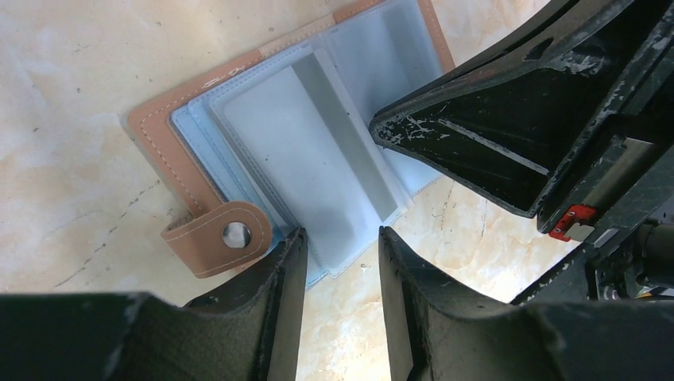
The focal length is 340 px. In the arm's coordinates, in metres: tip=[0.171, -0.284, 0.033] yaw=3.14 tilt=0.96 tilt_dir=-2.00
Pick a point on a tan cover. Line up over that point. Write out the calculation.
Tan cover: at (192, 238)
Going straight down, the gripper lands at: (330, 232)
Error right in the image ≈ -0.060 m
Error up in the image ≈ 0.003 m
Image right, in the arm's axes = (cos(yaw), sin(yaw)) = (cos(3.14), sin(3.14)) = (-1.000, 0.002)
Image up, in the arm's axes = (-sin(yaw), cos(yaw)) = (-0.002, -1.000)
Move = error right × image right + error up × image up = -0.060 × (-1.000, 0.002) + 0.003 × (-0.002, -1.000) = (0.060, -0.003) m
Goal = tip + move = (0.171, -0.284) + (0.060, -0.003) = (0.231, -0.287) m
Distance to move = √(0.060² + (-0.003)²) = 0.060 m
Lined up before the move (within 0.02 m)? 0.060 ≥ 0.02, so no
